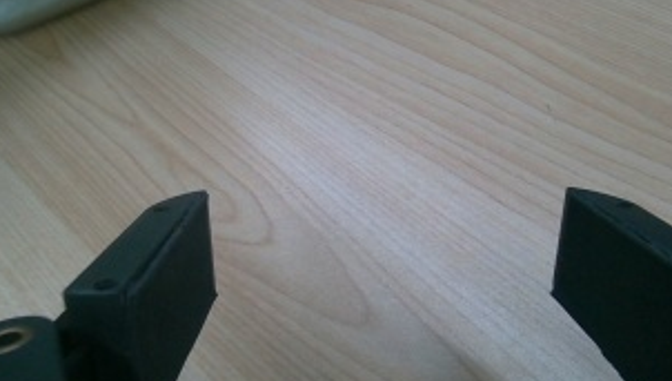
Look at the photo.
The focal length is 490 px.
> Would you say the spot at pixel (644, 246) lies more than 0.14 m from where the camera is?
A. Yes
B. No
B
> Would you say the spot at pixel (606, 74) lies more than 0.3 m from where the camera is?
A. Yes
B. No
B
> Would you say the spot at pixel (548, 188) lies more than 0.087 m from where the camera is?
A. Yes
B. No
A
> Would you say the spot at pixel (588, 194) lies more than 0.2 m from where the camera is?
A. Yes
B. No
B
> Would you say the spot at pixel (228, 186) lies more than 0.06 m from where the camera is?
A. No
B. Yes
B
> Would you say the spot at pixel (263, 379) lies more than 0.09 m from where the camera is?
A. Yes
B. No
A
